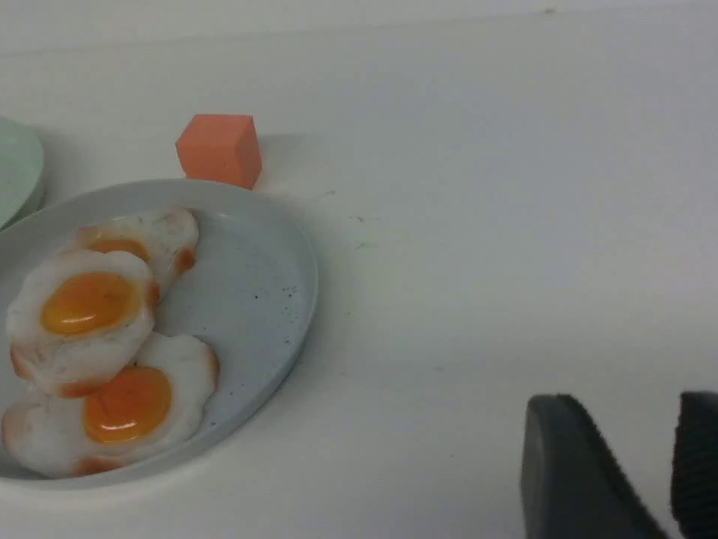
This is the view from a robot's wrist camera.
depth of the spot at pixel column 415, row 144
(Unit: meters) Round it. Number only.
0.42
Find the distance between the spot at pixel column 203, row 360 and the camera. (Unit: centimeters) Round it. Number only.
30
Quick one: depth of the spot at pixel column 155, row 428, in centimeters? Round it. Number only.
27
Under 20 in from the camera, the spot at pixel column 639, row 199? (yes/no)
yes
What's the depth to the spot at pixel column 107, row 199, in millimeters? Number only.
381
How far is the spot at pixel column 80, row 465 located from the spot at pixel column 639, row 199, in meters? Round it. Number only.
0.30
